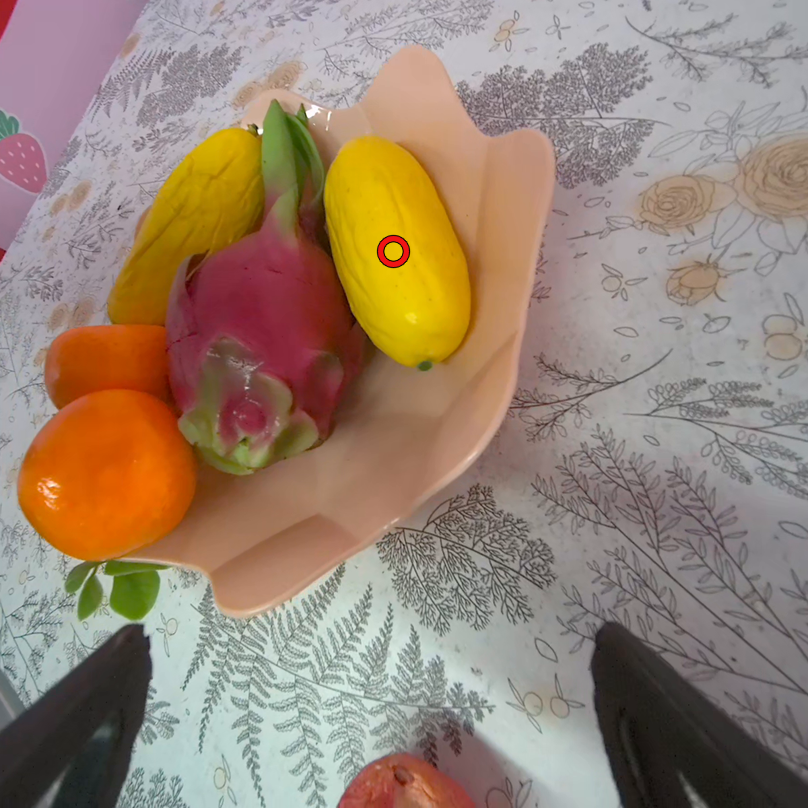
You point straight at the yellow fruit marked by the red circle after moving 1 centimetre right and 5 centimetres up.
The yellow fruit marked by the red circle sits 17 centimetres from the camera.
